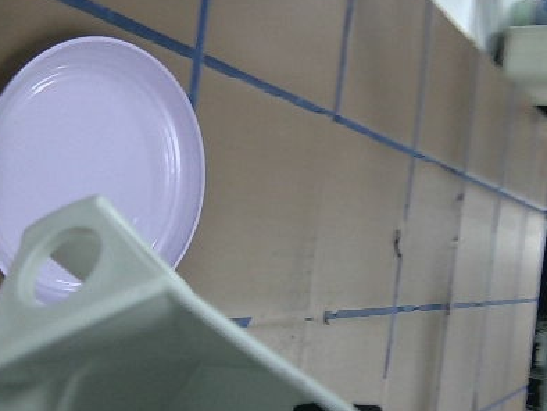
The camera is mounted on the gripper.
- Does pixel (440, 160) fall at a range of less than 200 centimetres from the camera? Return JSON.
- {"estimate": true}
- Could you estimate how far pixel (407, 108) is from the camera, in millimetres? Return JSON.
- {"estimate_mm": 927}
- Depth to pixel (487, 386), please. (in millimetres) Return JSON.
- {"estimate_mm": 1428}
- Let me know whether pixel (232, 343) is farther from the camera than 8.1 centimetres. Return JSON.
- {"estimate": true}
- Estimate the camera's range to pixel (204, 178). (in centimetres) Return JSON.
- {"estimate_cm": 54.1}
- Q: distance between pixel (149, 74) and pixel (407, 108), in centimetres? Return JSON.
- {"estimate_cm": 52.3}
